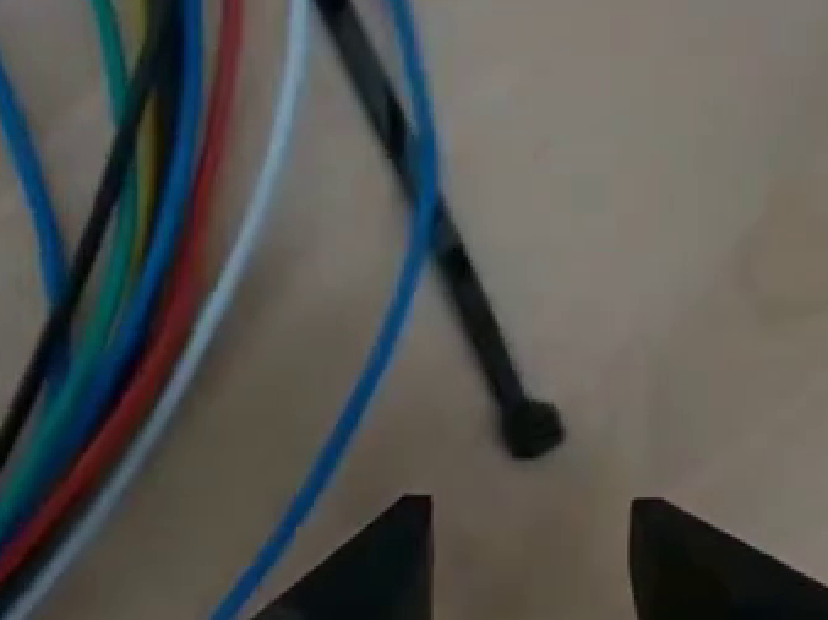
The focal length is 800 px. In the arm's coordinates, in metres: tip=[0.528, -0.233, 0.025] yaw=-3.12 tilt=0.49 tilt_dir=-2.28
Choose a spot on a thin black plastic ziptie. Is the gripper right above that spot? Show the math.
Thin black plastic ziptie: at (532, 420)
Where the gripper would land: (503, 514)
Gap right in the image ≈ 0.004 m
Gap up in the image ≈ 0.014 m
Image right, in the arm's axes = (cos(yaw), sin(yaw)) = (cos(-3.12), sin(-3.12)) = (-1.000, -0.022)
Image up, in the arm's axes = (-sin(yaw), cos(yaw)) = (0.022, -1.000)
Move = gap right × image right + gap up × image up = 0.004 × (-1.000, -0.022) + 0.014 × (0.022, -1.000) = (-0.004, -0.014) m
Goal = tip + move = (0.528, -0.233) + (-0.004, -0.014) = (0.524, -0.247) m
Length of the move = √((-0.004)² + (-0.014)²) = 0.015 m
Lined up (within 0.02 m)? 0.015 < 0.02, so yes
